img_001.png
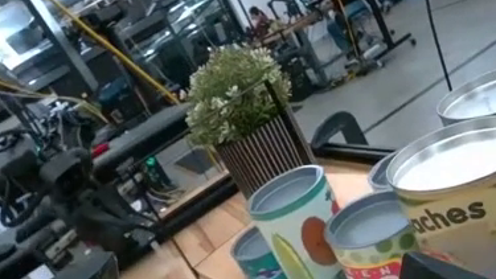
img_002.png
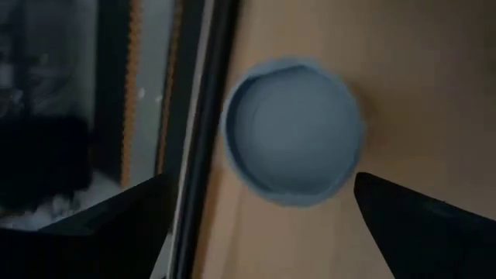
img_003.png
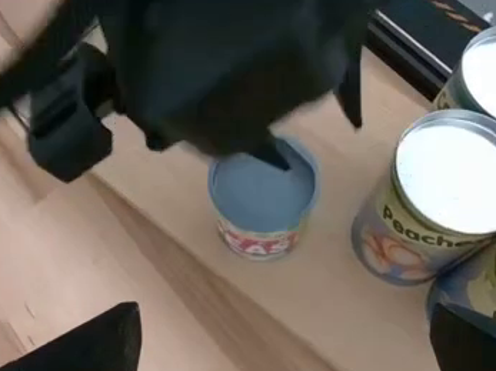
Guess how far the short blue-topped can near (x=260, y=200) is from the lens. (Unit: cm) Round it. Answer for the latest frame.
27 centimetres
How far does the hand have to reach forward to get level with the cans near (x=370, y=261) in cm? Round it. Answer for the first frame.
14 centimetres
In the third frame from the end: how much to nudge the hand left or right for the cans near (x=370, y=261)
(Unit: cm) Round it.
right 8 centimetres
